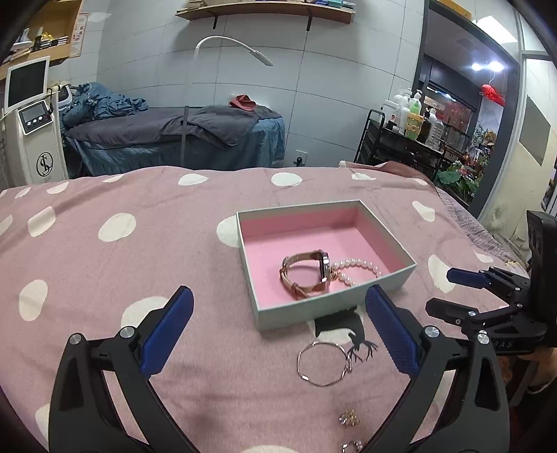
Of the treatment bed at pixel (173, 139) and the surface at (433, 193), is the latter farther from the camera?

No

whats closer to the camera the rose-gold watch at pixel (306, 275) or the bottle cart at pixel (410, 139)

Pretty sure it's the rose-gold watch.

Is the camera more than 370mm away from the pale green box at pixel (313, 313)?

No

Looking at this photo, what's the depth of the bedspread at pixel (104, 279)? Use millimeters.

I'd say 195mm.

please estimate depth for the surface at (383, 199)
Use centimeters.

Roughly 42.7cm from the viewpoint.

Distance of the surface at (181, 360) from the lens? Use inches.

The depth is 6.0in.

